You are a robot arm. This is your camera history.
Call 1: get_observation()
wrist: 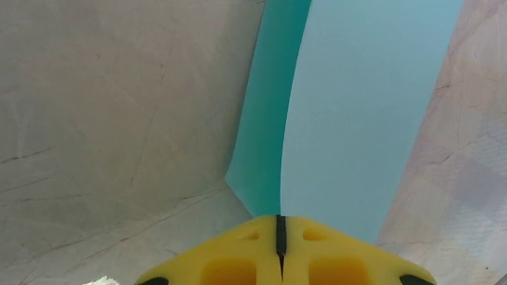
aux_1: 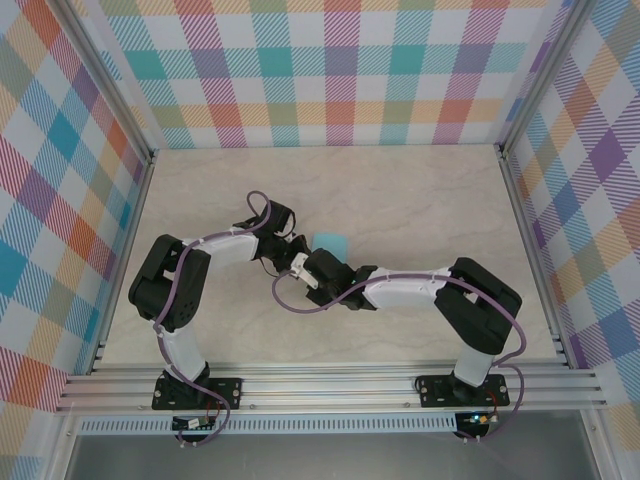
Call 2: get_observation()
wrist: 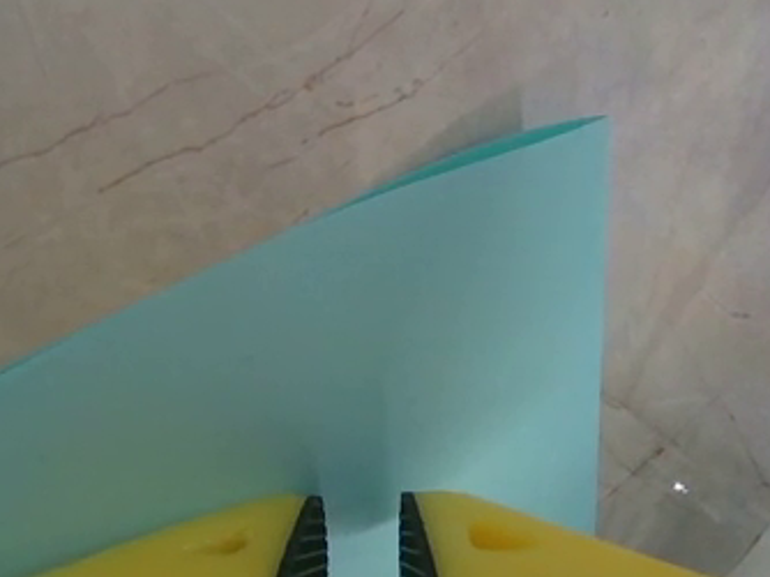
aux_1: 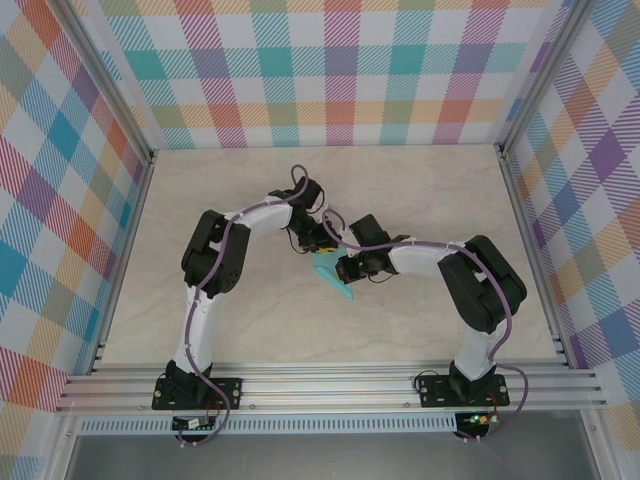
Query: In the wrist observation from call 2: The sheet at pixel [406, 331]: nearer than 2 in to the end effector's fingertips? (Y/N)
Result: Y.
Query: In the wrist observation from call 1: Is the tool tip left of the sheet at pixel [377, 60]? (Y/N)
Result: Y.
